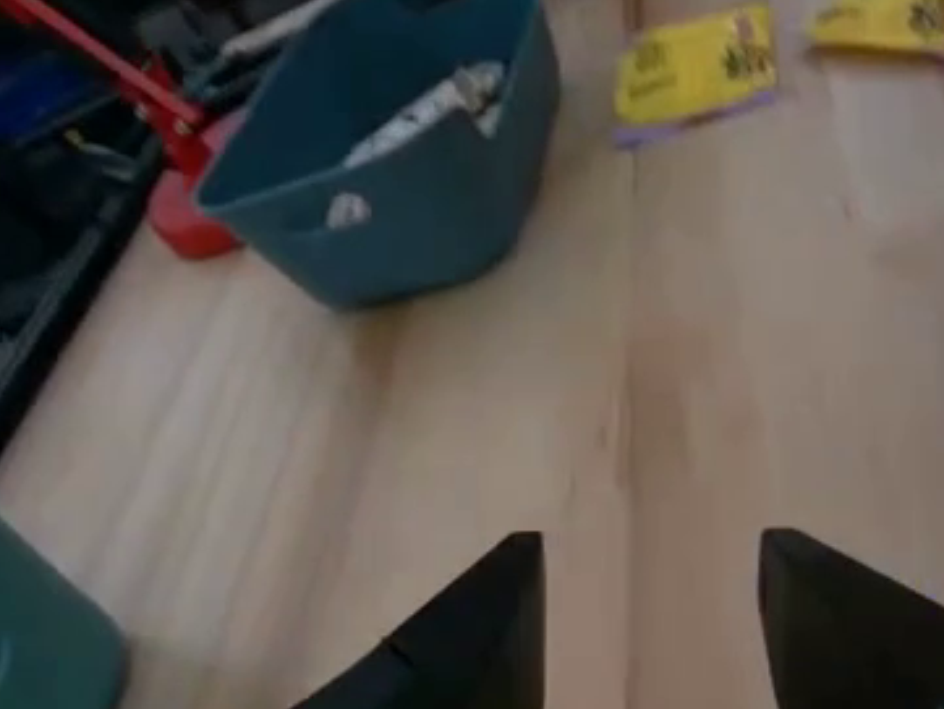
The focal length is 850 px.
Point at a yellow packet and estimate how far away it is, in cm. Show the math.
Pixel: (696, 66)
Edges: (616, 93), (773, 52)
Size in the image = sqrt((773 - 616)^2 + (93 - 52)^2) = 162 px
Real size: about 7.8 cm
Depth = focal length * real size / size in the image = 850 * 7.8 / 162 = 40.9 cm
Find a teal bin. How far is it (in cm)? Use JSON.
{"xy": [445, 14], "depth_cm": 47.9}
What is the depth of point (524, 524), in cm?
29.0
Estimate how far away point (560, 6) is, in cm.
54.6
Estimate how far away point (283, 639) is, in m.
0.304
